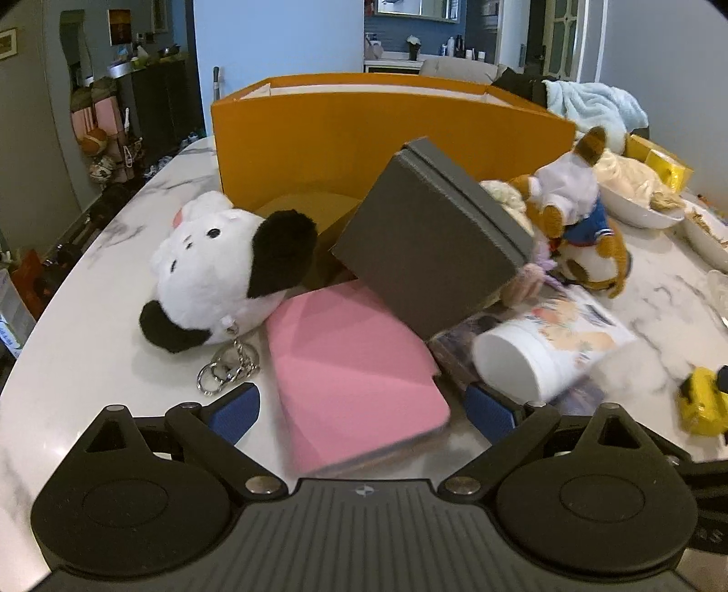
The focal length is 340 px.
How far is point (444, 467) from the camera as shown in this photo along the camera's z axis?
5.63 inches

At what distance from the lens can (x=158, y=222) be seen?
0.852 feet

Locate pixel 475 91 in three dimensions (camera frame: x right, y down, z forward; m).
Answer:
(0.148, -0.286, 0.375)

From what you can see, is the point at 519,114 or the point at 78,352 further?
the point at 519,114

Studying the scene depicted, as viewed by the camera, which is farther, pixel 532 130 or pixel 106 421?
pixel 532 130

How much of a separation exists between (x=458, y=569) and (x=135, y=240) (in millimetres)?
308

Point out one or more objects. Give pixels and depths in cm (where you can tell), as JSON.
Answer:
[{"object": "marble table", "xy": [91, 345], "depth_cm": 15.8}, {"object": "brown sailor plush", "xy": [578, 218]}, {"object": "tilted grey box", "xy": [432, 241]}, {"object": "pink case", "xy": [350, 369]}, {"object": "white cream tube", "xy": [541, 350]}, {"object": "large orange box", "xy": [364, 132]}]

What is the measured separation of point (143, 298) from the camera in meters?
0.192

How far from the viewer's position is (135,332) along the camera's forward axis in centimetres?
17.0

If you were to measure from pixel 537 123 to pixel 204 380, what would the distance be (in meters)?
0.292

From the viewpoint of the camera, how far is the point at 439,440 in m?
0.152

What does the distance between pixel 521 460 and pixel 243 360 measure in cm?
13.9

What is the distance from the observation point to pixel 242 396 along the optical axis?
11.5 cm

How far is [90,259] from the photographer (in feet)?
0.717

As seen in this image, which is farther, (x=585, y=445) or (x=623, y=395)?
(x=623, y=395)

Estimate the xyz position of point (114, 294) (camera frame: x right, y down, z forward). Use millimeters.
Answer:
(-177, -6, 191)

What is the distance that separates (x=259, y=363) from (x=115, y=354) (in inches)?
3.60

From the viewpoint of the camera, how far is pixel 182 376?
0.502 feet
